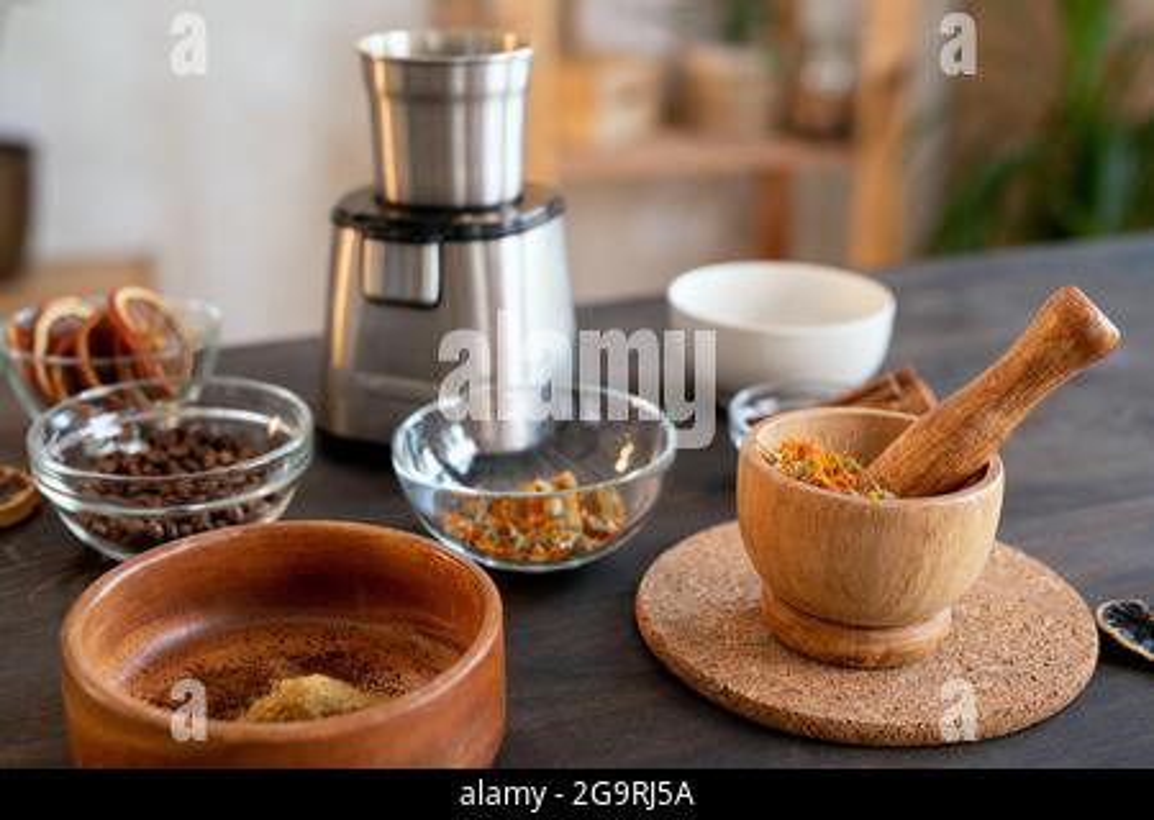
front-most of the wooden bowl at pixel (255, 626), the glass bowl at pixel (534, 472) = The wooden bowl
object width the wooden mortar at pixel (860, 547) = 11.0 cm
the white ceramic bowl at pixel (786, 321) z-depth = 131.4 cm
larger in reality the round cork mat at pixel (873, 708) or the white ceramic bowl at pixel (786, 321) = The round cork mat
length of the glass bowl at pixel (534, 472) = 12.7 cm
